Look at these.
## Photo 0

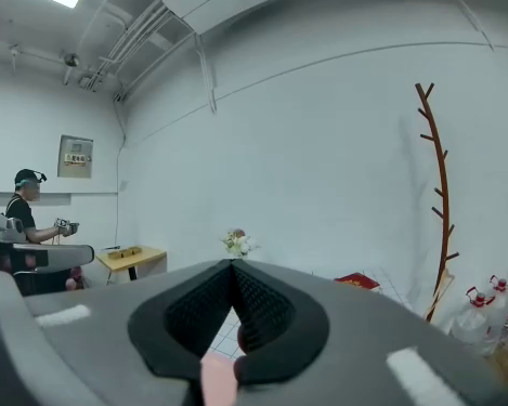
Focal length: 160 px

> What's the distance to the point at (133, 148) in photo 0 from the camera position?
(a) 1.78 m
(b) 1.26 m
(a) 1.78 m
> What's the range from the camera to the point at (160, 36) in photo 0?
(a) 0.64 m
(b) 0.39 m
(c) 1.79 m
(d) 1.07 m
(d) 1.07 m
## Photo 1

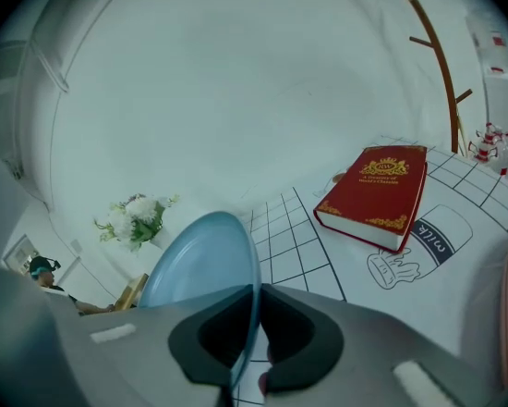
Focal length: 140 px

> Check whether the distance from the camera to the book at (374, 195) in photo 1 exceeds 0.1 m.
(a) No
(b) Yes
(b) Yes
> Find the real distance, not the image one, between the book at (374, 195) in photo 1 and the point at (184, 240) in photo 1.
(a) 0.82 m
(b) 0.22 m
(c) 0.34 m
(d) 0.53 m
(c) 0.34 m
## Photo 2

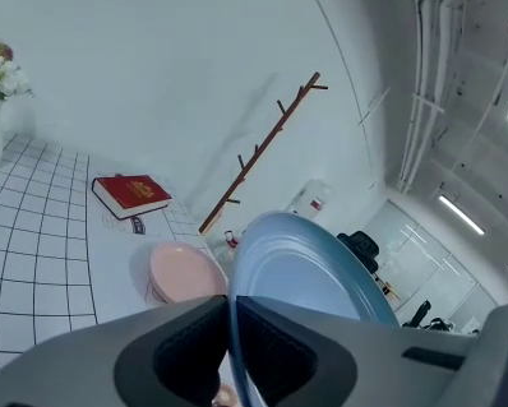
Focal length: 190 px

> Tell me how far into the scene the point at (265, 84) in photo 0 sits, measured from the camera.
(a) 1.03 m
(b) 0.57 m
(a) 1.03 m
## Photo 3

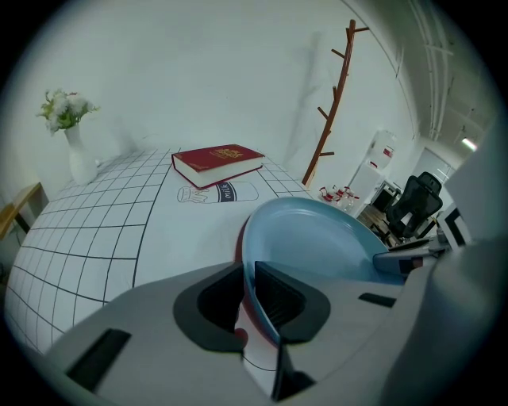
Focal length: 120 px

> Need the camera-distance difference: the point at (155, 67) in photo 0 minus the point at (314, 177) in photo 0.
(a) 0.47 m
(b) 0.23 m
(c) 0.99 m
(a) 0.47 m
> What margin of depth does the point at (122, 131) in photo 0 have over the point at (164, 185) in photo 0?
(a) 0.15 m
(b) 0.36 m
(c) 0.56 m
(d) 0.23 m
(b) 0.36 m
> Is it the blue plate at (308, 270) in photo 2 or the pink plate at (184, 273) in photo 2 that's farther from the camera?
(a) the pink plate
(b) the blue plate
(a) the pink plate
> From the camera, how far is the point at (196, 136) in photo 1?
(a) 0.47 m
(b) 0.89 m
(a) 0.47 m
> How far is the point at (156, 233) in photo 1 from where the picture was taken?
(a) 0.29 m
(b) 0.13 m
(a) 0.29 m
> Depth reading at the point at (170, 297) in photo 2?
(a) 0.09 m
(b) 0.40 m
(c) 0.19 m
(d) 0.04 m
(b) 0.40 m
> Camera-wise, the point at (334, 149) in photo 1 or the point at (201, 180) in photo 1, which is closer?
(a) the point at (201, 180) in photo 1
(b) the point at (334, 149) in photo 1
(b) the point at (334, 149) in photo 1
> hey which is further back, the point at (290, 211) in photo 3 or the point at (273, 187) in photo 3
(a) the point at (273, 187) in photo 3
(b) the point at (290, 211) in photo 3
(a) the point at (273, 187) in photo 3
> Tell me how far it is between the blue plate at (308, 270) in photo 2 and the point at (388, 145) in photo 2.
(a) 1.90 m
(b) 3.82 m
(b) 3.82 m
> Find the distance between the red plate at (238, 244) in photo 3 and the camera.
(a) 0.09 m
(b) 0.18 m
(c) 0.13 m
(b) 0.18 m
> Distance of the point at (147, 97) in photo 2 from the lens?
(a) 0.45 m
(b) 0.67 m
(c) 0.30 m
(b) 0.67 m
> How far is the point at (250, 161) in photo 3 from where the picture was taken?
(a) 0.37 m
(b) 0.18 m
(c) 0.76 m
(a) 0.37 m
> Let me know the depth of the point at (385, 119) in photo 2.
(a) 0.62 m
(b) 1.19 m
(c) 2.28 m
(c) 2.28 m
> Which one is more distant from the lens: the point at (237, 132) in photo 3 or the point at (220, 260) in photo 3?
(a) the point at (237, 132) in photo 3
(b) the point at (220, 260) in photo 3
(a) the point at (237, 132) in photo 3
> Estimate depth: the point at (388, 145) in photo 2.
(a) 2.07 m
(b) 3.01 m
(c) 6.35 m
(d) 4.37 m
(b) 3.01 m
